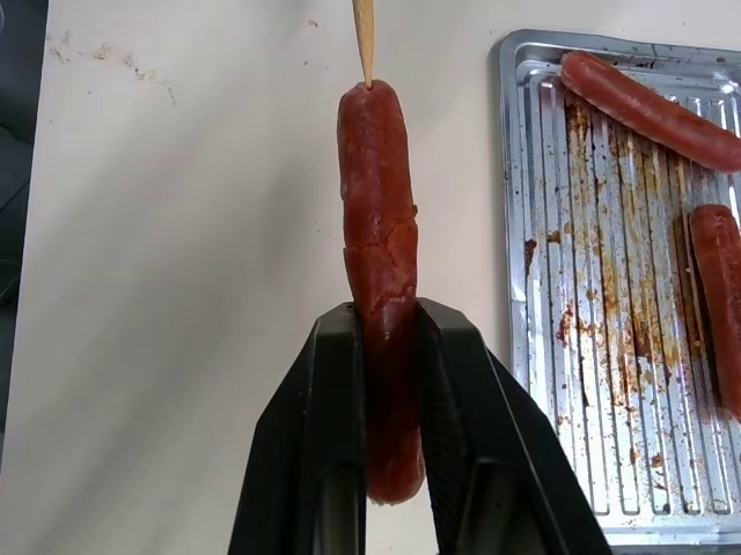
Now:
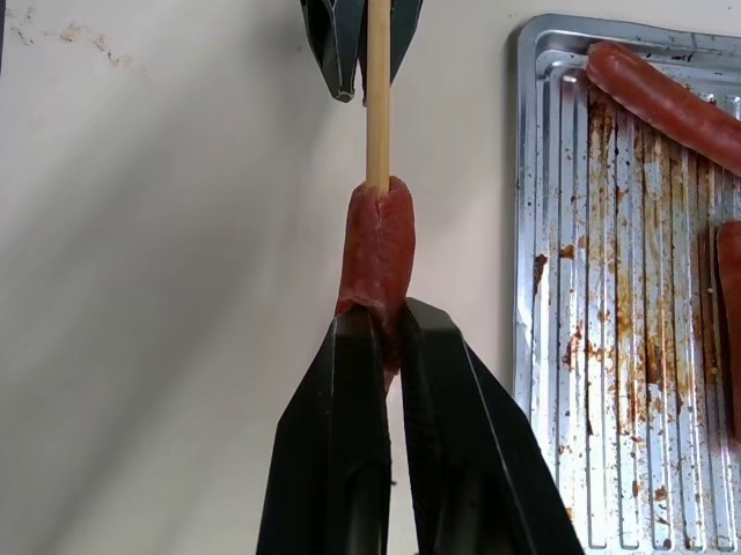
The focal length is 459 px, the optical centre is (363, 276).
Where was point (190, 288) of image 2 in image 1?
[210, 274]
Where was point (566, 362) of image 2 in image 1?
[560, 338]
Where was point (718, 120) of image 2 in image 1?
[681, 116]
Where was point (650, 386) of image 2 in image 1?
[639, 359]
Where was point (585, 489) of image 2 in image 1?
[585, 458]
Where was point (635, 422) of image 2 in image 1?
[627, 393]
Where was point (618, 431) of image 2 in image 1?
[613, 402]
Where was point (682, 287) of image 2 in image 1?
[662, 267]
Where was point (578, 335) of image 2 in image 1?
[569, 313]
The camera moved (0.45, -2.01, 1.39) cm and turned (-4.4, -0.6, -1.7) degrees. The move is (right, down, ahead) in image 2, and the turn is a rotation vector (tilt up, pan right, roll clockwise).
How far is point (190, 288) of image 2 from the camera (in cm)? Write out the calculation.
Match in image 1: (210, 274)
Lens distortion: small
With the camera's turn undone = (210, 274) rotated by (4.4, 0.6, 1.7) degrees = (215, 234)
Shift in y = 234 - 288 = -54 px
Pixels from centre = 234 - 276 = -42 px
Depth = (focal length * move down - pixels from centre * move ahead) / shift = (459 * (-2.01) - (-42) * 1.39) / (-54) = (-922.59 - (-58.38)) / (-54) = -864.21 / (-54) = 16.0 cm
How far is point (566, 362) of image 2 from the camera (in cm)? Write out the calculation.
Match in image 1: (560, 338)
Lens distortion: small
With the camera's turn undone = (560, 338) rotated by (4.4, 0.6, 1.7) degrees = (563, 308)
Shift in y = 308 - 362 = -54 px
Pixels from centre = 308 - 276 = 32 px
Depth = (focal length * move down - pixels from centre * move ahead) / shift = (459 * (-2.01) - 32 * 1.39) / (-54) = (-922.59 - 44.48) / (-54) = -967.07 / (-54) = 17.9 cm
